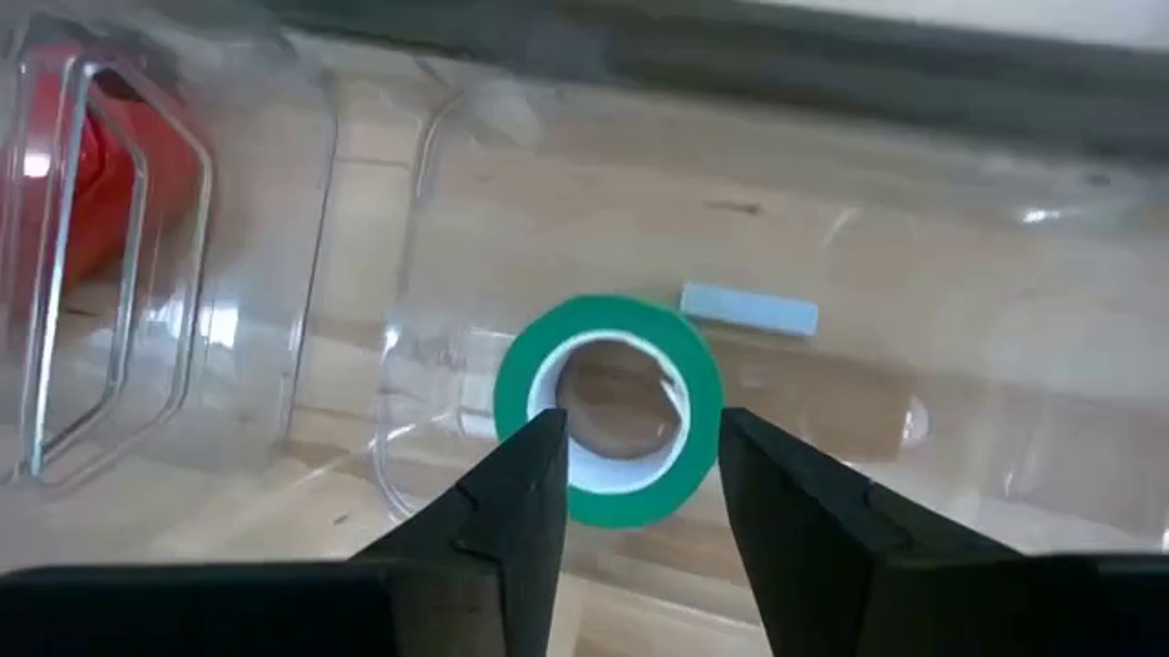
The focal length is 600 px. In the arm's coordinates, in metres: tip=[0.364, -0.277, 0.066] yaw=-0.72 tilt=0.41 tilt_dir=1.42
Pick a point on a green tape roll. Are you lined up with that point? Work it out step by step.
Green tape roll: at (627, 491)
Where the gripper would land: (677, 400)
Gap right in the picture ≈ -0.013 m
Gap up in the picture ≈ -0.023 m
Picture right, in the arm's axes = (cos(yaw), sin(yaw)) = (cos(-0.72), sin(-0.72)) = (0.752, -0.659)
Picture up, in the arm's axes = (-sin(yaw), cos(yaw)) = (0.659, 0.752)
Move = gap right · picture right + gap up · picture up = -0.013 · (0.752, -0.659) + (-0.023) · (0.659, 0.752) = (-0.025, -0.009) m
Target = tip + move = (0.364, -0.277) + (-0.025, -0.009) = (0.339, -0.286) m
Distance to move = √((-0.025)² + (-0.009)²) = 0.027 m
Lined up (within 0.02 m)? 0.027 ≥ 0.02, so no
